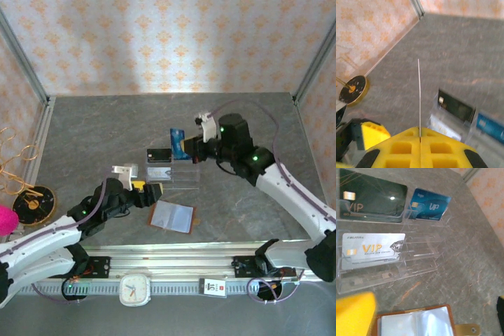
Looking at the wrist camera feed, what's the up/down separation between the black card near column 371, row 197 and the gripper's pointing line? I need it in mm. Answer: 59 millimeters up
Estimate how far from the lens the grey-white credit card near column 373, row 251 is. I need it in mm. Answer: about 198 millimeters
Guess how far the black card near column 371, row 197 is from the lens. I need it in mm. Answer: about 176 millimeters
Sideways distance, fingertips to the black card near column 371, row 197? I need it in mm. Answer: 82 millimeters left
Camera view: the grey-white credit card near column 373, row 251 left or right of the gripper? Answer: left
